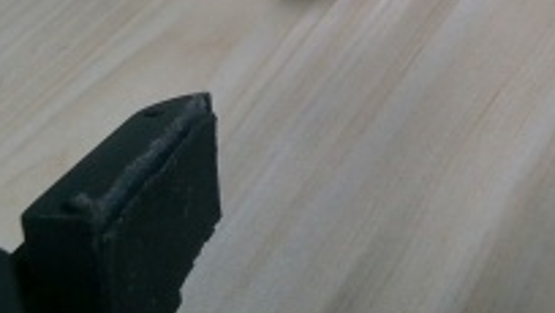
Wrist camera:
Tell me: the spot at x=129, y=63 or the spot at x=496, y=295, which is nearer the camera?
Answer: Looks like the spot at x=496, y=295.
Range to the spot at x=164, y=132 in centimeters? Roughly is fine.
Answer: It's about 8 centimetres away.
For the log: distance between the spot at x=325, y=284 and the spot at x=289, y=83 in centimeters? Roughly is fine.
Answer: About 6 centimetres apart.
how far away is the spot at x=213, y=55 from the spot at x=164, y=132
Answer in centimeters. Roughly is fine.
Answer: The distance is about 10 centimetres.
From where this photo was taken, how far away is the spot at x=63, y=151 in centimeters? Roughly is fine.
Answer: Estimated at 17 centimetres.
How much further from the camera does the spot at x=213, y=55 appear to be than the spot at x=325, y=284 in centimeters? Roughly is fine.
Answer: The spot at x=213, y=55 sits 3 centimetres further back.
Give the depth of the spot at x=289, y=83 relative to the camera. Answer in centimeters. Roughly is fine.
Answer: Roughly 17 centimetres.
